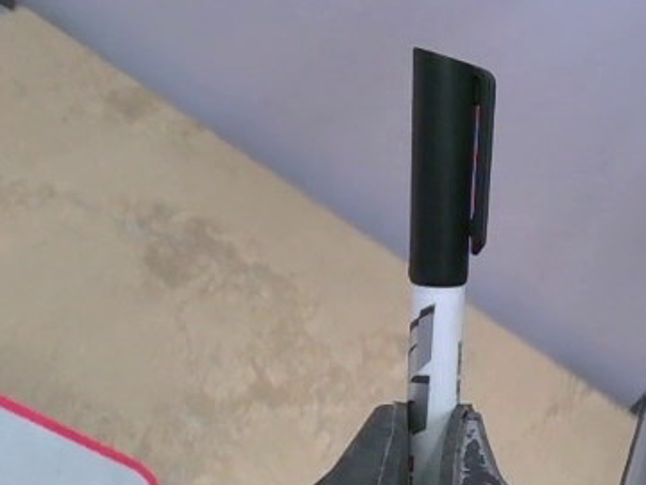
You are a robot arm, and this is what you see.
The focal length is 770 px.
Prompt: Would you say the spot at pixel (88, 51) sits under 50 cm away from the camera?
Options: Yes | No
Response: No

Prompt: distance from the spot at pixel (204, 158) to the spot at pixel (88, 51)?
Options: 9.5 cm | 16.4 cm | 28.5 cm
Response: 16.4 cm

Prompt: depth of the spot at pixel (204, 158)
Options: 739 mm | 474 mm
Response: 739 mm

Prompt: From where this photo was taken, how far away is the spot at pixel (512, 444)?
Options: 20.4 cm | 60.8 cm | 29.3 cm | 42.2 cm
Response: 60.8 cm

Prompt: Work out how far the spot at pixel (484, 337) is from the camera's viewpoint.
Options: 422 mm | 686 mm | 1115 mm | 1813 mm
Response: 686 mm

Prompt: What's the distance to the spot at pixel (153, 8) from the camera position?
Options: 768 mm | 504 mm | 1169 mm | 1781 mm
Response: 768 mm

